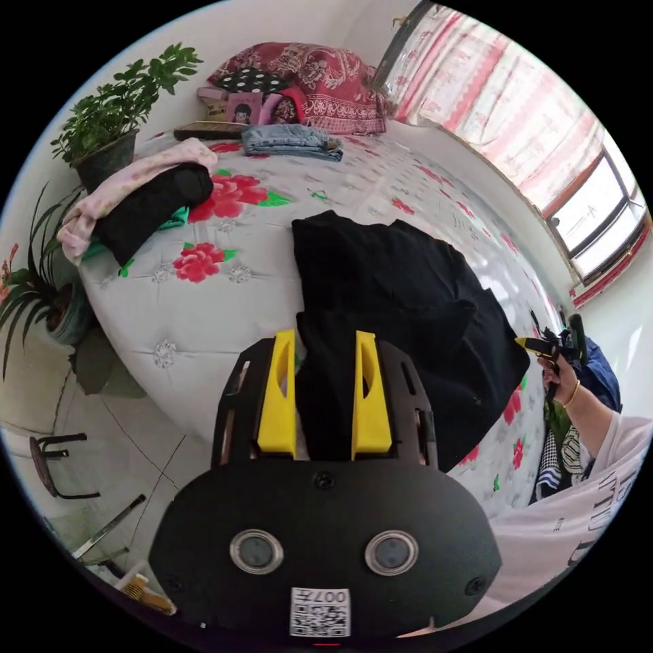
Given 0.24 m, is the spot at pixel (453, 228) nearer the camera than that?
No.

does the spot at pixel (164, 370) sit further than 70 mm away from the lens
Yes.

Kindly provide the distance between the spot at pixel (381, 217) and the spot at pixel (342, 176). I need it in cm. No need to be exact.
20 cm.

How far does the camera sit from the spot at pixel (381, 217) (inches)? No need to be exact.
16 in.

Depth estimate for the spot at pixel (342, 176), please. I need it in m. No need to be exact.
0.45 m.

